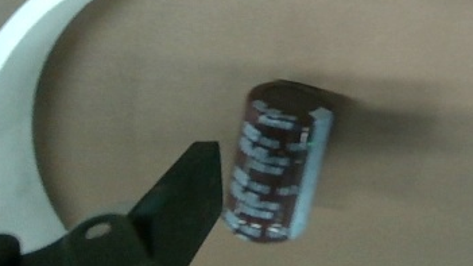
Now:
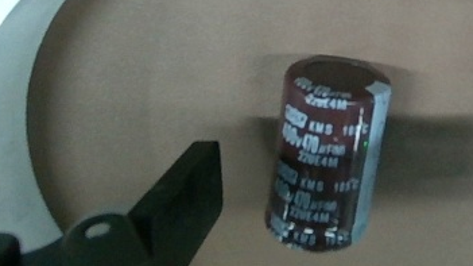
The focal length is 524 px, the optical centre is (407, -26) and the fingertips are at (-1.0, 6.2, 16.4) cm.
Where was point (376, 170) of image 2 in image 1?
[320, 179]
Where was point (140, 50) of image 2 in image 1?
[128, 70]
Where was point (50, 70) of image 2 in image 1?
[52, 85]
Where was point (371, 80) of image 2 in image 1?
[316, 106]
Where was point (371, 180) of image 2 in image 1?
[311, 186]
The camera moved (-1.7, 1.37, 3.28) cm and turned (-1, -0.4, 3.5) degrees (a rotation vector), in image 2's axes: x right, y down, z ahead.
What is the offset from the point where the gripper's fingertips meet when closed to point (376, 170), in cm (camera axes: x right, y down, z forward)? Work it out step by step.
Same point in image 1: (320, 179)
Lens distortion: small
Without the rotation = (320, 179) rotated by (1, 0.4, -3.5) degrees = (337, 173)
Disparity in x = 337 - 376 = -39 px
Pixels from centre = 337 - 407 = -70 px
Depth = (focal length * move right - pixels from centre * move ahead) / disparity = (524 * (-1.7) - (-70) * 3.28) / (-39) = (-890.8 - (-229.6)) / (-39) = -661.2 / (-39) = 17.0 cm
Right of the camera = (x - centre x) * depth / focal length = (376 - 407) * 17.0 / 524 = -1.0 cm
Down from the camera = (y - centre y) * depth / focal length = (170 - (-26)) * 17.0 / 524 = 6.4 cm
Offset = (right, down, depth) - fingertips = (-1.0, 6.4, 17.0) - (-1.0, 6.2, 16.4) = (0.0, 0.2, 0.6) cm
Would the fingertips close on that exact spot? yes
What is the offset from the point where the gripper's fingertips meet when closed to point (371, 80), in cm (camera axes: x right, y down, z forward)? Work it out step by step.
Same point in image 1: (316, 106)
Lens distortion: small
Without the rotation = (316, 106) rotated by (1, 0.4, -3.5) degrees = (328, 101)
Disparity in x = 328 - 371 = -43 px
Pixels from centre = 328 - 407 = -79 px
Depth = (focal length * move right - pixels from centre * move ahead) / disparity = (524 * (-1.7) - (-79) * 3.28) / (-43) = (-890.8 - (-259.12)) / (-43) = -631.68 / (-43) = 14.7 cm
Right of the camera = (x - centre x) * depth / focal length = (371 - 407) * 14.7 / 524 = -1.0 cm
Down from the camera = (y - centre y) * depth / focal length = (80 - (-26)) * 14.7 / 524 = 3.0 cm
Offset = (right, down, depth) - fingertips = (-1.0, 3.0, 14.7) - (-1.0, 6.2, 16.4) = (0.0, -3.2, -1.7) cm
Would the fingertips close on that exact spot? no
